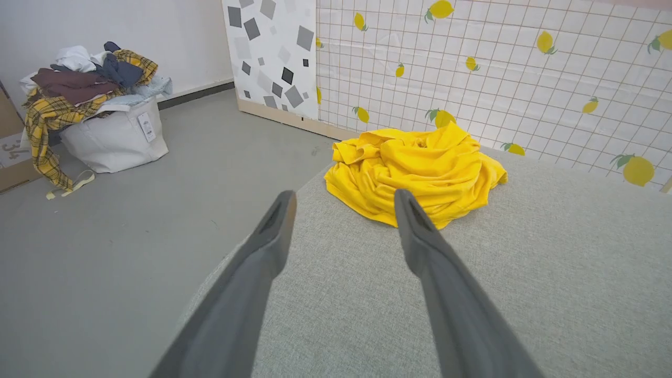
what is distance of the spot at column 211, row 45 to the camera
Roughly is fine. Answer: 1.67 meters
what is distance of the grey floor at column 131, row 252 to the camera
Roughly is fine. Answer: 0.75 meters
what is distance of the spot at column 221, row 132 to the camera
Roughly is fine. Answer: 1.38 meters
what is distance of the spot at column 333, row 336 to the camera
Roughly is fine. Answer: 0.21 meters
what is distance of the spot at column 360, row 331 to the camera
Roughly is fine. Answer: 0.21 meters
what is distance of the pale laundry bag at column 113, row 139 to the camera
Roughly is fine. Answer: 0.98 meters
